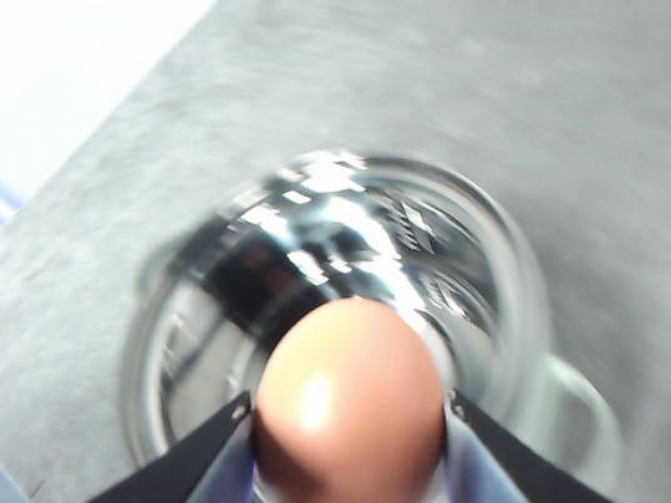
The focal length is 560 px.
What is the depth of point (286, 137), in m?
0.606
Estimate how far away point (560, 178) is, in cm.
45.8
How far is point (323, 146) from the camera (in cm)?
57.9
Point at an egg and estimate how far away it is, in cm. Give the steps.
Location: (349, 420)
Endpoints: (254, 426), (443, 426)
Apparent span = 443 - 254 = 189 px
Physical span ≈ 4.0 cm
Depth = focal length · physical span / apparent span = 560 · 4.0 / 189 = 11.9 cm
